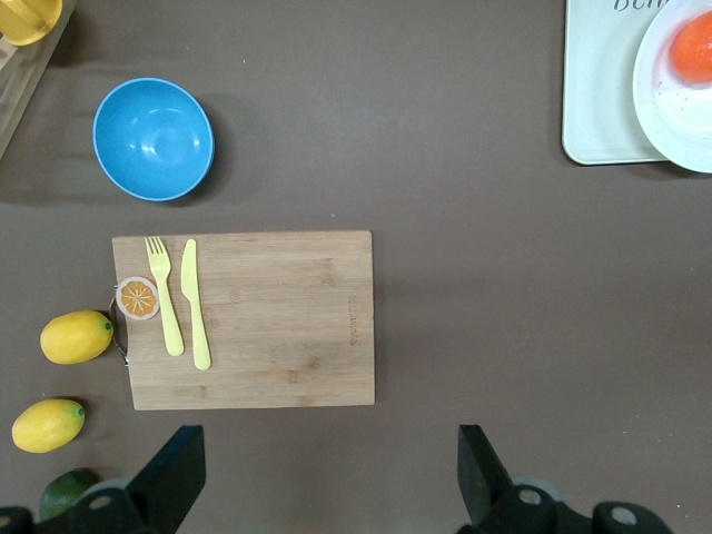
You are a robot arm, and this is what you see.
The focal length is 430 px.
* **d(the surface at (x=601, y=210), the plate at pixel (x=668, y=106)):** 14.9 centimetres.
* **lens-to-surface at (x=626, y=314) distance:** 58.4 centimetres.
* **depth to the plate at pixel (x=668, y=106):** 53.8 centimetres.
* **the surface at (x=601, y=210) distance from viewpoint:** 56.0 centimetres.
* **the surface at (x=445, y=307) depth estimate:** 57.9 centimetres.
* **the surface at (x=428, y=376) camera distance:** 59.6 centimetres.
